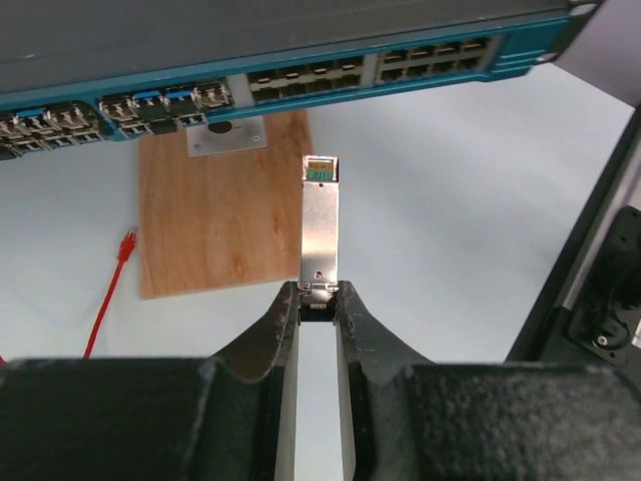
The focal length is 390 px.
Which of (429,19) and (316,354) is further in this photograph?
(316,354)

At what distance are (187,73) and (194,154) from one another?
33.0 centimetres

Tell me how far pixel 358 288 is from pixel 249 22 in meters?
0.329

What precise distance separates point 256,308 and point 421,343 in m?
0.191

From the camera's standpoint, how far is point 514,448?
3.0cm

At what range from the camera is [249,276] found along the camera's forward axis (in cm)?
44.9

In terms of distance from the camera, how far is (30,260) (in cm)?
44.9

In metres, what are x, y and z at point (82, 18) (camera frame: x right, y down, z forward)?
(-0.112, -0.104, 0.180)

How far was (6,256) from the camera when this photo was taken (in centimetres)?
44.9

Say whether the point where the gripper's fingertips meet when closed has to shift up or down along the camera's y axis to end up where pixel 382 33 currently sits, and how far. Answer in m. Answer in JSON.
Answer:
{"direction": "up", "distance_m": 0.114}

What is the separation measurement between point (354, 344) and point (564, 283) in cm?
47.9

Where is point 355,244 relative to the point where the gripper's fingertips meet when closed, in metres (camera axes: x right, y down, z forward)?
(0.039, -0.017, 0.325)

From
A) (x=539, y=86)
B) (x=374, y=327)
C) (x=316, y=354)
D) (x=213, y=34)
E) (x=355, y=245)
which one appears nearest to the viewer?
(x=374, y=327)

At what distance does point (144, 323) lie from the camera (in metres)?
0.435

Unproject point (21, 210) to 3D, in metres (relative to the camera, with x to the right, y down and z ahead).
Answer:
(-0.364, -0.039, 0.466)

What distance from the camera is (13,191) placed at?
47.2 cm

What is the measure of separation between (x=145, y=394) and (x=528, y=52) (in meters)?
0.239

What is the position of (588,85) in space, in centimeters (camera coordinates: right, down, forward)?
(38.3, -22.9, 56.1)

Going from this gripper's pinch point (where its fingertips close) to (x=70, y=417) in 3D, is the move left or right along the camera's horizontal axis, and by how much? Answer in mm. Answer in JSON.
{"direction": "left", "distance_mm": 19}

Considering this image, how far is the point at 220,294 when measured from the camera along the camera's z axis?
0.449 m

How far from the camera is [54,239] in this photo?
457 millimetres

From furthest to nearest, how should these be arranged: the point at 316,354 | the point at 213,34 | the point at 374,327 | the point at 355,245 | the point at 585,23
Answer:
the point at 355,245 > the point at 316,354 > the point at 585,23 > the point at 213,34 > the point at 374,327

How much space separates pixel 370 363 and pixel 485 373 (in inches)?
1.67

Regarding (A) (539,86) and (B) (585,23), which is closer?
(B) (585,23)

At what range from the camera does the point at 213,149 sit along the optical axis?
1.603 ft

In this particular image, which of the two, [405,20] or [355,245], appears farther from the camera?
[355,245]

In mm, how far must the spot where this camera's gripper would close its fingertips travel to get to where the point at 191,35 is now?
130
